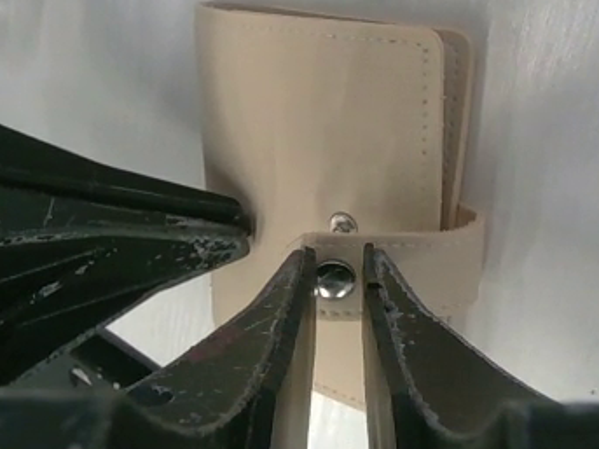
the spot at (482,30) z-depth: 14.7 cm.
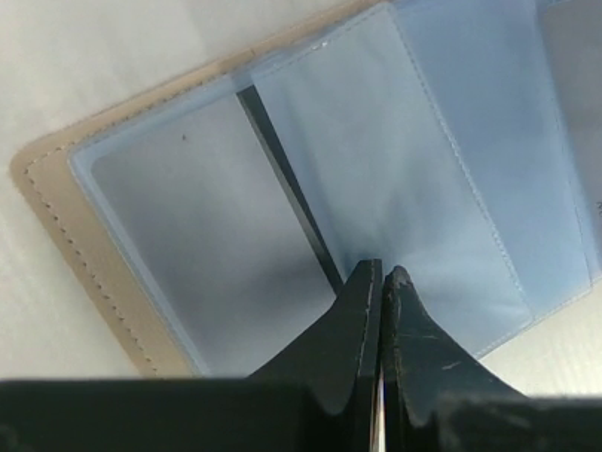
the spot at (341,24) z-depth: 14.1 cm.
